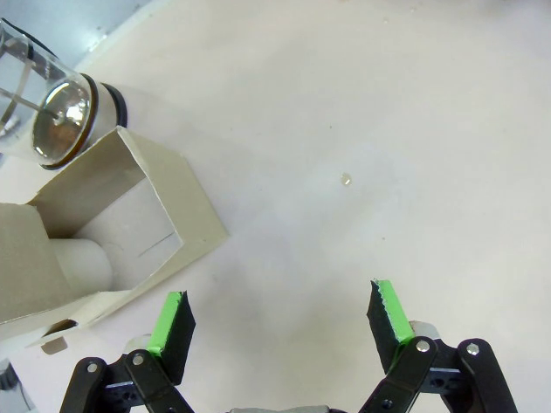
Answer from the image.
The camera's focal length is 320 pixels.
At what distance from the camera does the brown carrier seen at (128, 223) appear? Approximately 0.257 m.
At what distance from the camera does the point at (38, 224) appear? Approximately 0.169 m.
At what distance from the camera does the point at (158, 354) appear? Approximately 0.099 m.
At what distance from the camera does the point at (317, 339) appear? Approximately 0.228 m.
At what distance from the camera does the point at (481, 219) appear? Approximately 0.218 m.
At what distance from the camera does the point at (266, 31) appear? Approximately 0.256 m.
